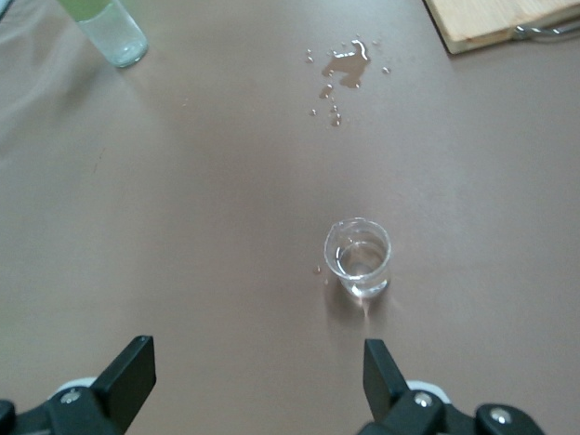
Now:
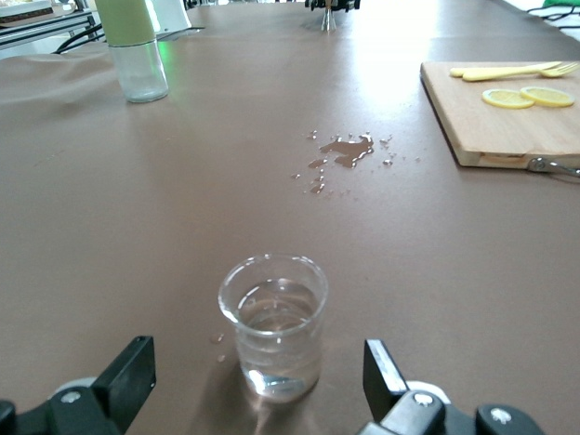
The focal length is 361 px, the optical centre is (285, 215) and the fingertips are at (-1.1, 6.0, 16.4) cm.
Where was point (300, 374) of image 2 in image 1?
[381, 281]
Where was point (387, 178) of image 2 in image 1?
[390, 90]
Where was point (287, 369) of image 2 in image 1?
[374, 283]
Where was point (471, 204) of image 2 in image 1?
[467, 97]
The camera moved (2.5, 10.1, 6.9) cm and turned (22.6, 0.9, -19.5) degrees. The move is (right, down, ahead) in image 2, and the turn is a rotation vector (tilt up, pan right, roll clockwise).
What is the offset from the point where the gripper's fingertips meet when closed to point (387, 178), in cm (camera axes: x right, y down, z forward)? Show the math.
In image 1: (390, 90)
Lens distortion: small
Corrected for the turn = (390, 90) rotated by (-22.6, -0.9, 19.5) degrees = (391, 274)
Parallax in y = 274 - 178 = 96 px
Pixels from centre = 274 - 215 = 59 px
Depth = (focal length · move down - pixels from centre · move ahead) / parallax = (361 · 10.1 - 59 · 6.9) / 96 = (3646.1 - 407.1) / 96 = 3239 / 96 = 33.7 cm
Right of the camera = (x - centre x) · depth / focal length = (387 - 285) · 33.7 / 361 = 9.5 cm
Down from the camera = (y - centre y) · depth / focal length = (178 - 215) · 33.7 / 361 = -3.5 cm
From the fingertips = (right, down, depth) - fingertips = (9.5, -3.5, 33.7) - (-1.1, 6.0, 16.4) = (10.6, -9.5, 17.3) cm
If I closed now, would that point be between the fingertips? no
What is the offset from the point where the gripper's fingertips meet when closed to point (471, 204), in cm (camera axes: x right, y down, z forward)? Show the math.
In image 1: (467, 97)
Lens distortion: small
Corrected for the turn = (467, 97) rotated by (-22.6, -0.9, 19.5) degrees = (462, 305)
Parallax in y = 305 - 204 = 101 px
Pixels from centre = 305 - 215 = 90 px
Depth = (focal length · move down - pixels from centre · move ahead) / parallax = (361 · 10.1 - 90 · 6.9) / 101 = (3646.1 - 621) / 101 = 3025.1 / 101 = 30.0 cm
Right of the camera = (x - centre x) · depth / focal length = (471 - 285) · 30.0 / 361 = 15.5 cm
Down from the camera = (y - centre y) · depth / focal length = (204 - 215) · 30.0 / 361 = -0.9 cm
From the fingertips = (right, down, depth) - fingertips = (15.5, -0.9, 30.0) - (-1.1, 6.0, 16.4) = (16.6, -6.9, 13.6) cm
If I closed now, would that point be between the fingertips? no
